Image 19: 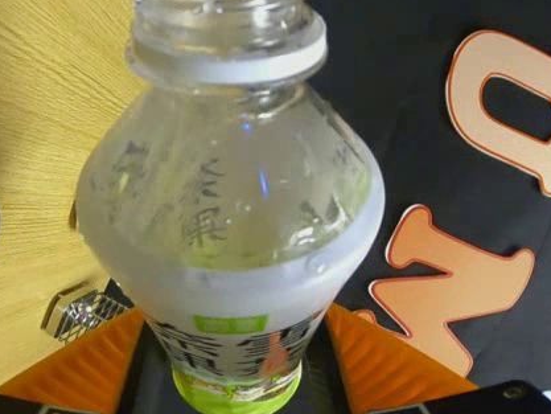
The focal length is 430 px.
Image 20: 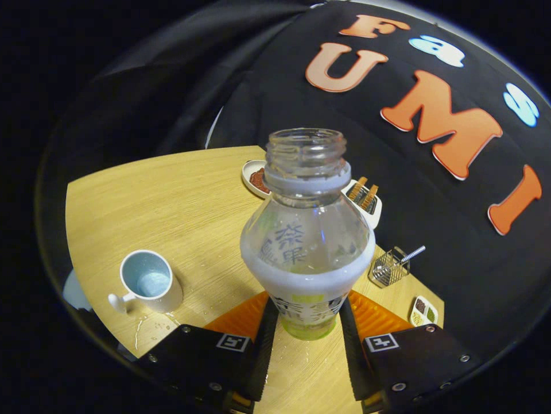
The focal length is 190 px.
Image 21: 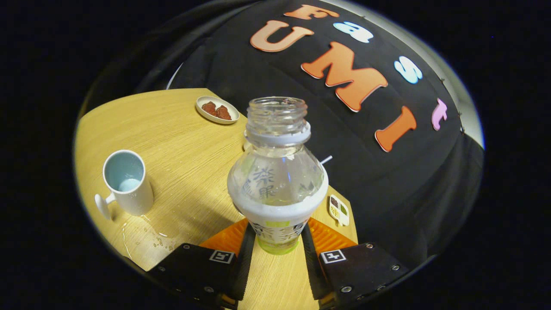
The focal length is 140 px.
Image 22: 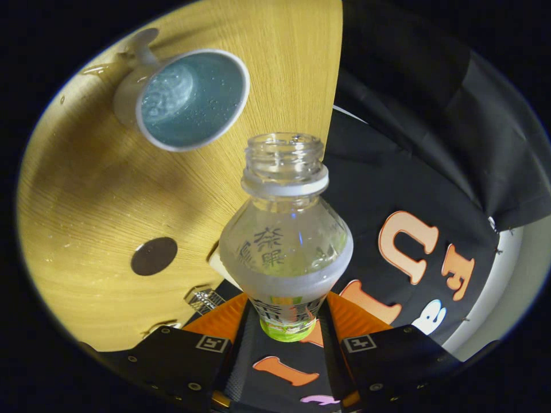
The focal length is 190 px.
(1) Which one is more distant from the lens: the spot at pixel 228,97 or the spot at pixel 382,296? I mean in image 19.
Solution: the spot at pixel 382,296
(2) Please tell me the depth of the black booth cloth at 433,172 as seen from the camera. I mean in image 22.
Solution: 784 mm
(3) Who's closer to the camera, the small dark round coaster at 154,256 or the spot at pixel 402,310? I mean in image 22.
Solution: the small dark round coaster at 154,256
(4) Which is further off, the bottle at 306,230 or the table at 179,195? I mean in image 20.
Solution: the table
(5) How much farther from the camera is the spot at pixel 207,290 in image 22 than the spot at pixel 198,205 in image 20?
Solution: 83 mm
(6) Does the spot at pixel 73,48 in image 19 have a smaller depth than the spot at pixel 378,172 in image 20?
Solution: yes
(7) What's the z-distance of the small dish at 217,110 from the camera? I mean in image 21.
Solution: 522 mm
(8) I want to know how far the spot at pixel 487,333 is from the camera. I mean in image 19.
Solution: 692 mm
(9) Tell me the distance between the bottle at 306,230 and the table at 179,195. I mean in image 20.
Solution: 460 mm
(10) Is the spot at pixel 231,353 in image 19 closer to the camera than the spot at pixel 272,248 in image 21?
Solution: yes
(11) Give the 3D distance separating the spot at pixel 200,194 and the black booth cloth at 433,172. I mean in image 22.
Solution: 1154 mm
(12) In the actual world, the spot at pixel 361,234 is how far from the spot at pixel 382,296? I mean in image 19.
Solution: 628 mm
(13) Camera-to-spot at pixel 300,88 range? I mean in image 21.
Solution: 561 mm
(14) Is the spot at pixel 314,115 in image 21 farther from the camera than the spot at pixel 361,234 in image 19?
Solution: yes
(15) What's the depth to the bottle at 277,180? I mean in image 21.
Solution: 73 mm
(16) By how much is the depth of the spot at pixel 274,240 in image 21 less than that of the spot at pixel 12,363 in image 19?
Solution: 373 mm
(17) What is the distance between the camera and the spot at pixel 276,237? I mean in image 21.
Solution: 98 mm
